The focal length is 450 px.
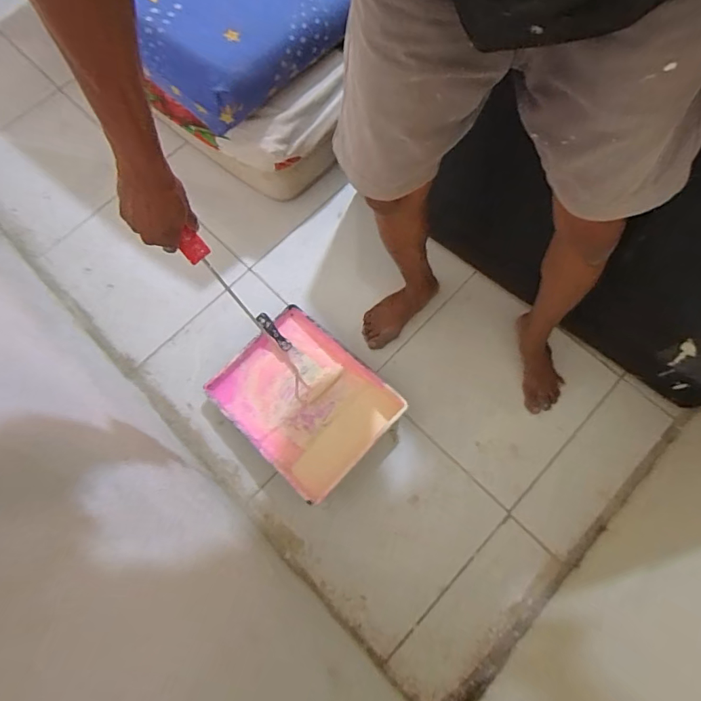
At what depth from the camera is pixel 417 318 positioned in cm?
106.7

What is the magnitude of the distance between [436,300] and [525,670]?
0.751m

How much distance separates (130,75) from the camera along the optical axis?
1.230ft

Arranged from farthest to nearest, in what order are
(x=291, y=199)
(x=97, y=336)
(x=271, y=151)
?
(x=291, y=199) → (x=97, y=336) → (x=271, y=151)

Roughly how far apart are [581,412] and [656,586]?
36.3 centimetres

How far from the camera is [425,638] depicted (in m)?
0.875

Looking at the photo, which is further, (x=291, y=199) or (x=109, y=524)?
(x=291, y=199)

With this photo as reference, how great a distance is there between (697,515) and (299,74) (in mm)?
1119

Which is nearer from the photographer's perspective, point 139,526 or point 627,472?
point 139,526

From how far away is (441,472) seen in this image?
961 millimetres

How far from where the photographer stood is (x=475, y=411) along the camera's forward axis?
100.0cm

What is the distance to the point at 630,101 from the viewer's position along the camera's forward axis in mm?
426

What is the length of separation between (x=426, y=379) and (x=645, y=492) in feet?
1.616

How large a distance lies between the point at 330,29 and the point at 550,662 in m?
1.245

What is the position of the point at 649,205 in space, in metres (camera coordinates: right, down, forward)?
(0.354, -0.172, 0.532)

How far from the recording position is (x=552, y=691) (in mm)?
730

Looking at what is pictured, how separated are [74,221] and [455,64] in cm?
112.1

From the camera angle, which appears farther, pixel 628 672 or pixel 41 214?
pixel 41 214

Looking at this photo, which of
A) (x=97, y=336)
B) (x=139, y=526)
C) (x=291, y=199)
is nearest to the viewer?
(x=139, y=526)

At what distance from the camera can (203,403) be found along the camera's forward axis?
1007 millimetres

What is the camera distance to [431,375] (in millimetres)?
1034

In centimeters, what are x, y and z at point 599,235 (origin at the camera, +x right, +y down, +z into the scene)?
(31.5, -14.5, 56.8)

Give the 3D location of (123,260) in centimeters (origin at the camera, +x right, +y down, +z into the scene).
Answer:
(-58.3, -23.0, 115.0)
